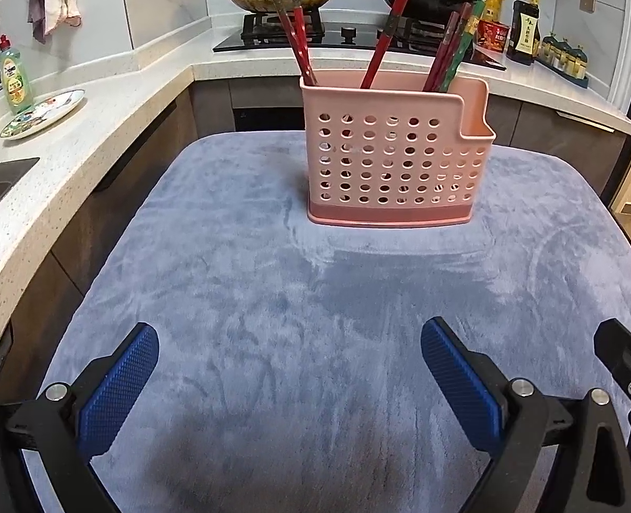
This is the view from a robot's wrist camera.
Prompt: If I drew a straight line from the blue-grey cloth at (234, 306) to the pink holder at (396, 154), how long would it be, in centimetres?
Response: Somewhere around 19.2 cm.

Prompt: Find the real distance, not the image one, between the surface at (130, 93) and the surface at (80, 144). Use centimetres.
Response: Around 19.7 cm, point to point.

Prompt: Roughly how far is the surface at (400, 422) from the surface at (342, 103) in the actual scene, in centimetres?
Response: The distance is about 24.2 cm.

